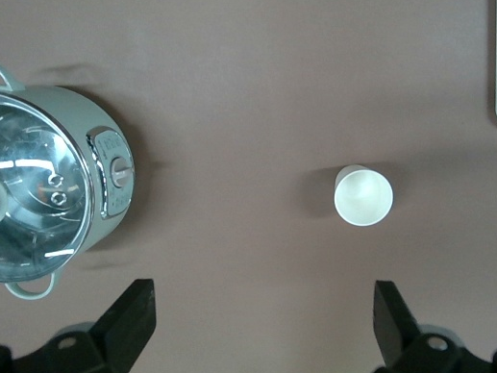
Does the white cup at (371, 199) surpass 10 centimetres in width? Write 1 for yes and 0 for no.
0
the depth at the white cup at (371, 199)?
51.6 centimetres
